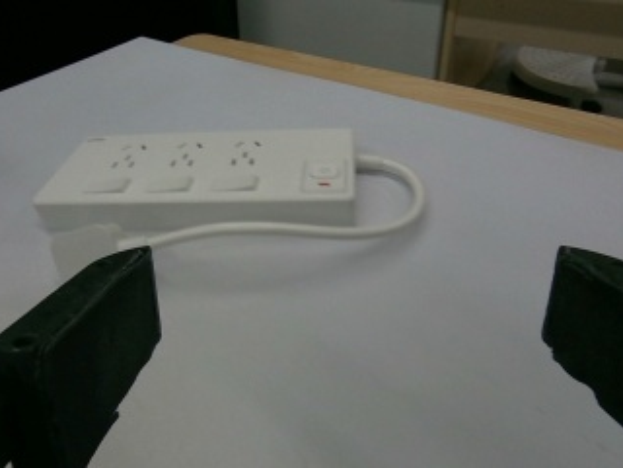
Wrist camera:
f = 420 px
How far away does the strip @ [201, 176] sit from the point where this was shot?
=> 0.281 m
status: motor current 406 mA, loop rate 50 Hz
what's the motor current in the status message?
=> the motor current is 406 mA.
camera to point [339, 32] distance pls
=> 1.531 m
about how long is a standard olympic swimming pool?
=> an olympic swimming pool is 50 metres long.
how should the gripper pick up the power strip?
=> grip it across the narrow sides of its body and avoid pulling on the cord.
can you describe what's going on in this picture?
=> a white power strip with its short cord and plug is lying on a white tabletop with a wooden edge. two dark gripper fingers stick into view from the left and right sides. the background is dim, with some wooden furniture partly visible.
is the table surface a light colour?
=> yes, it's white.
